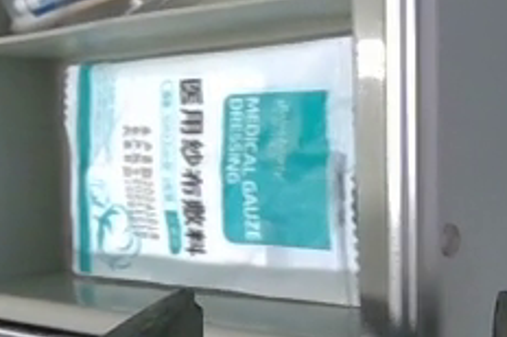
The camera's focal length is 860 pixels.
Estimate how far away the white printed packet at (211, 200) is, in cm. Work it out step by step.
Actual size ≈ 5.8 cm
Opposite edges: (208, 53), (213, 287)
Size in the image = √((213 − 208)² + (287 − 53)²) = 234 px
Distance = focal length × actual size ÷ size in the image = 860 × 5.8 ÷ 234 = 21.3 cm
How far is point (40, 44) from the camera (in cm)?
22.5
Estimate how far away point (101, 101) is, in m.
0.235
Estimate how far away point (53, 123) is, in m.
0.251
